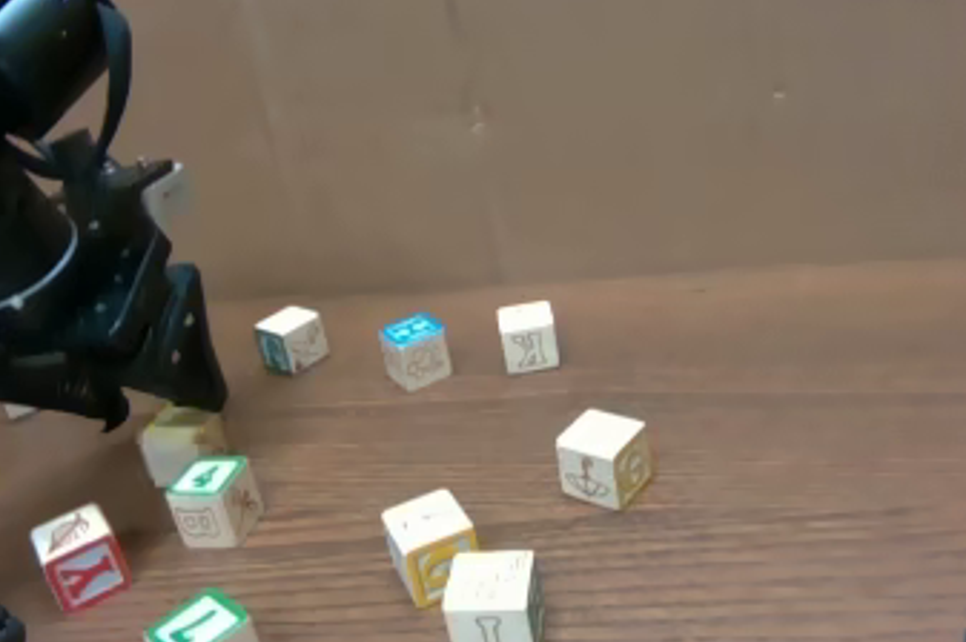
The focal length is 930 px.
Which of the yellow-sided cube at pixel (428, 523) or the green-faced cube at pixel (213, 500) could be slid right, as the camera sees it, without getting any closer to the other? The yellow-sided cube.
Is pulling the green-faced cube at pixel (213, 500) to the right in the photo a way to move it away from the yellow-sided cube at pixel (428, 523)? No.
